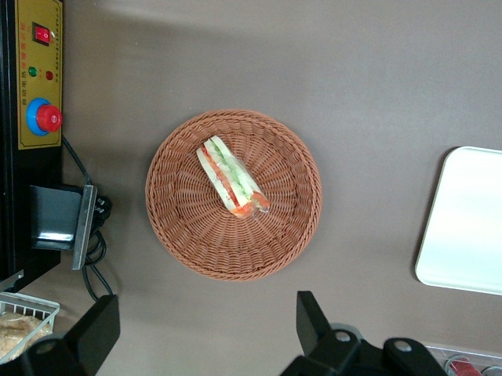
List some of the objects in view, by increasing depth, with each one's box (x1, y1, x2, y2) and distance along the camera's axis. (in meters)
wrapped sandwich: [197, 136, 271, 218]; 0.444 m
black machine: [0, 0, 63, 292]; 0.449 m
round brown wicker basket: [146, 110, 322, 280]; 0.557 m
white rectangular tray: [416, 146, 502, 295]; 0.564 m
white plastic basket: [0, 292, 60, 364]; 0.593 m

